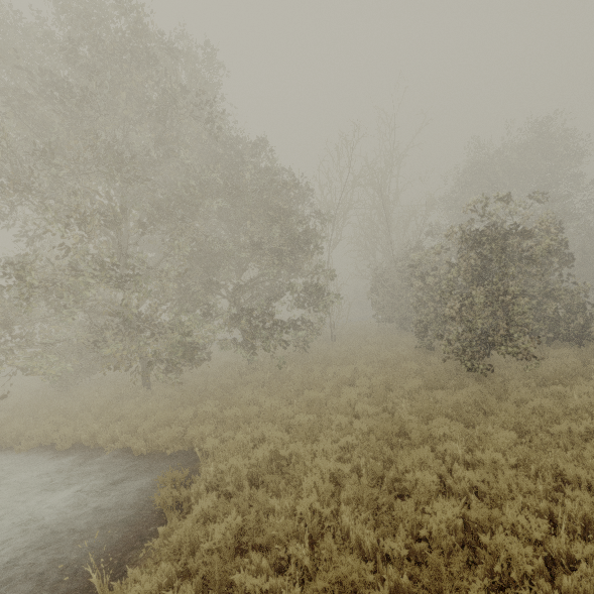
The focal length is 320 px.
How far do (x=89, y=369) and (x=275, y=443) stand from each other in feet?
47.9

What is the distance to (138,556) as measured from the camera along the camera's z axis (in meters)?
4.95

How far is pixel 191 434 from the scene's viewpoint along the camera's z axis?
328 inches

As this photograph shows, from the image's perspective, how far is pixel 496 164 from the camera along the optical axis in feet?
76.5

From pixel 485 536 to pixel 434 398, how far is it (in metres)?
5.37

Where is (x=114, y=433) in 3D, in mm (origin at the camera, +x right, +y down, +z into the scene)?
(-5719, 4275, 9896)

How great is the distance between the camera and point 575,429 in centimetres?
621

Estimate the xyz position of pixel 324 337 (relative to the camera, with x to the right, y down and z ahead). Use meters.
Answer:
(1.83, 2.79, 21.90)

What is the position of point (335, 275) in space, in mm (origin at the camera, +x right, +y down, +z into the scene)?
(1749, -946, 14927)

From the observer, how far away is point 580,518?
430 cm

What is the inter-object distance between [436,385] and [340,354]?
6927 millimetres

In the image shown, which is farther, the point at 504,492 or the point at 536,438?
the point at 536,438

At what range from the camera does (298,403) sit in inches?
406

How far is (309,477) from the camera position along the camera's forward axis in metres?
5.44

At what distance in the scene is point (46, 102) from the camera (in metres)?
10.6

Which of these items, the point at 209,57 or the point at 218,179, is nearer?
the point at 218,179

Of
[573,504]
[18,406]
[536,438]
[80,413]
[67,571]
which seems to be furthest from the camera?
[18,406]

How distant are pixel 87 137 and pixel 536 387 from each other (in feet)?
50.2

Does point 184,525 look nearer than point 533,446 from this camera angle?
Yes

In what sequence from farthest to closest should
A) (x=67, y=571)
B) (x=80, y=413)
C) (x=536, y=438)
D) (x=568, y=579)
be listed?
(x=80, y=413), (x=536, y=438), (x=67, y=571), (x=568, y=579)

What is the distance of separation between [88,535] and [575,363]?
13081 millimetres

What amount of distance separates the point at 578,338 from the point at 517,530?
12.7m

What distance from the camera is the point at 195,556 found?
4.63 metres
